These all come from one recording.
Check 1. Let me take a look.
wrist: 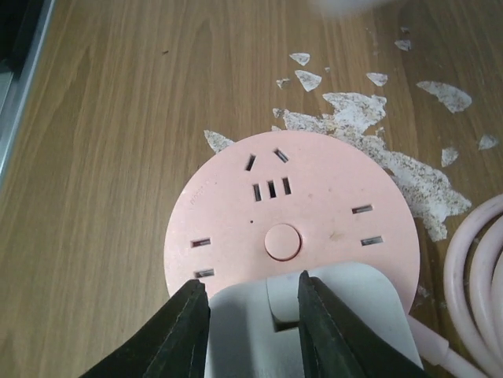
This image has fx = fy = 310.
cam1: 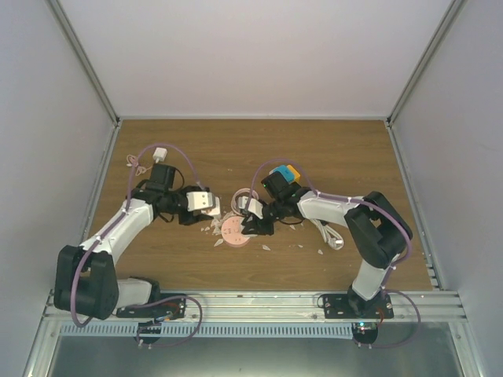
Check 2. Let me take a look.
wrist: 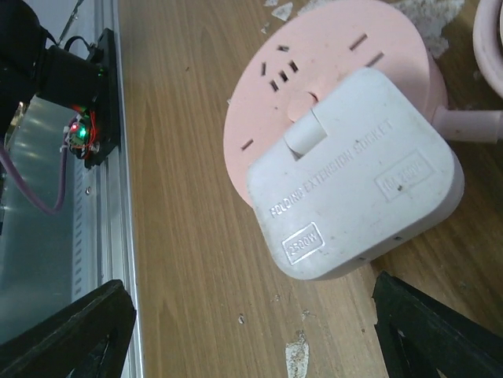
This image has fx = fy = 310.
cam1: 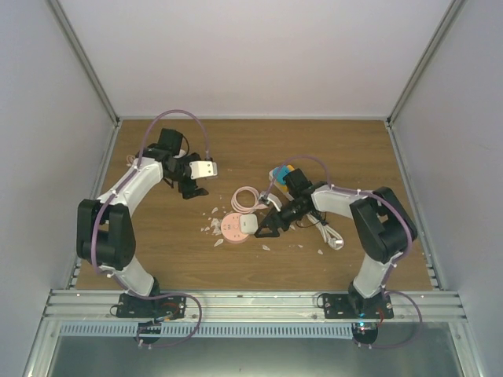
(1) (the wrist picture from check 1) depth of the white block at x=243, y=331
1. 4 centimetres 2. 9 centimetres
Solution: 2
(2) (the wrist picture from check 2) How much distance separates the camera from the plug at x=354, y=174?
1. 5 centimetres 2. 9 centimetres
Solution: 2
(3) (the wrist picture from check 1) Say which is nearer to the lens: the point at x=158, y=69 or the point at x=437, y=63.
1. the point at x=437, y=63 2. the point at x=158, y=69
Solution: 1
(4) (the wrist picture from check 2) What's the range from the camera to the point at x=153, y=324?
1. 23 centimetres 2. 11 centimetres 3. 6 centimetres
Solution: 1
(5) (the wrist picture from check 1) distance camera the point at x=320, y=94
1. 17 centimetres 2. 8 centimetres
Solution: 1
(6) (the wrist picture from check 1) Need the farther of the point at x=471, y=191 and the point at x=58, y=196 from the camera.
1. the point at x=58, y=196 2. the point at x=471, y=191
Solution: 1
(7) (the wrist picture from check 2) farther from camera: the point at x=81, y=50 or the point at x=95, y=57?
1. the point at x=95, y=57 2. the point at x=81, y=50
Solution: 2
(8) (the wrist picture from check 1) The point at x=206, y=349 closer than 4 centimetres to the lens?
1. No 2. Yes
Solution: 1
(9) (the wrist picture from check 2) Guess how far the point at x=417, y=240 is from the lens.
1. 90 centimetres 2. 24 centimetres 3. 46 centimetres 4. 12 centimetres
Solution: 4
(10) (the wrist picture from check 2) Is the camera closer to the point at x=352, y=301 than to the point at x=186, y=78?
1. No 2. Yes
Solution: 2
